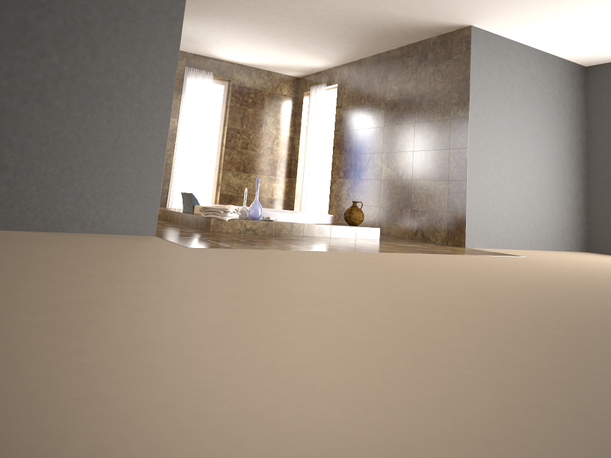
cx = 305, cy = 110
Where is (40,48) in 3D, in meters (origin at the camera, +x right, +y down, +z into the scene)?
(-1.82, -0.43, 3.53)

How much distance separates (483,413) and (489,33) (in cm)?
570

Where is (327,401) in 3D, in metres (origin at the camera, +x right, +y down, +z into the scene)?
(0.04, 0.51, 0.91)

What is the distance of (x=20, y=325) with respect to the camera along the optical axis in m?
1.22

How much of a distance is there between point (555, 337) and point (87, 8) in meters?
3.49

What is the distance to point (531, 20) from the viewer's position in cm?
566

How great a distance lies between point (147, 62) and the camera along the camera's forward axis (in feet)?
12.8

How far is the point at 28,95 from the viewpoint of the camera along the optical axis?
3.46m

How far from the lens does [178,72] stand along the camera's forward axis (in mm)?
7997

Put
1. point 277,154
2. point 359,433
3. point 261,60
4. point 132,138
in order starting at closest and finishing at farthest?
point 359,433 → point 132,138 → point 261,60 → point 277,154

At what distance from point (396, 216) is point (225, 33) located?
130 inches

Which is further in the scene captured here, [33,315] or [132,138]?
[132,138]

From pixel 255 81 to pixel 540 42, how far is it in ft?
14.5

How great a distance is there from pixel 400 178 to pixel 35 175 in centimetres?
434

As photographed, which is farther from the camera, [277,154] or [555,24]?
[277,154]

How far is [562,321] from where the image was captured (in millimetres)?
1834

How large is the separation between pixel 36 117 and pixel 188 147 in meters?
4.48

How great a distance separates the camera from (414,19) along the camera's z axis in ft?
19.4

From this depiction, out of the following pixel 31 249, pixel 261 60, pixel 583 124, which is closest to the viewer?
pixel 31 249

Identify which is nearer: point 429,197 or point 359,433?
point 359,433

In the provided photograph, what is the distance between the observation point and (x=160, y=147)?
3.90 meters

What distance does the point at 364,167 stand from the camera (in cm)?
720

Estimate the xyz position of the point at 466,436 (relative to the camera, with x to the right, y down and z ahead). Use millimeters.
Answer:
(253, 513, 809)
